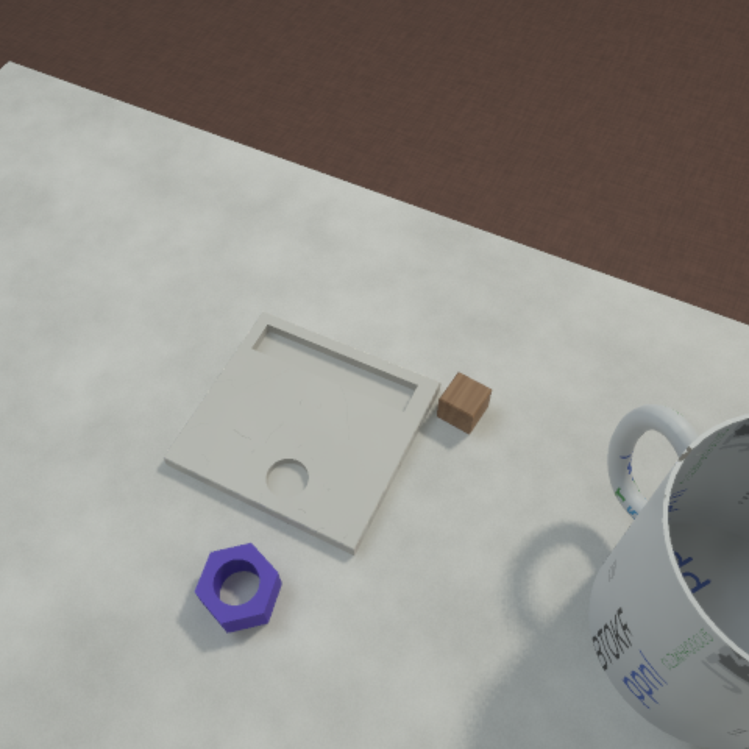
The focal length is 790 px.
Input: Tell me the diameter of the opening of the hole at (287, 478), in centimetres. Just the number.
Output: 2
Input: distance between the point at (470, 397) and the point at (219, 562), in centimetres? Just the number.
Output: 14
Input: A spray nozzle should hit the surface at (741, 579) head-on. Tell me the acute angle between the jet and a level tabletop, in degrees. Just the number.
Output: 90
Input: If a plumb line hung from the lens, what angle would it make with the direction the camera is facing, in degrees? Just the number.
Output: 32
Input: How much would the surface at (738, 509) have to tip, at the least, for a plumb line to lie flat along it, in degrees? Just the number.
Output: 0
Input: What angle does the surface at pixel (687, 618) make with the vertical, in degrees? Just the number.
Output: 0
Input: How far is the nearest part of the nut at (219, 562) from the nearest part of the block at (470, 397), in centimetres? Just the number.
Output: 11
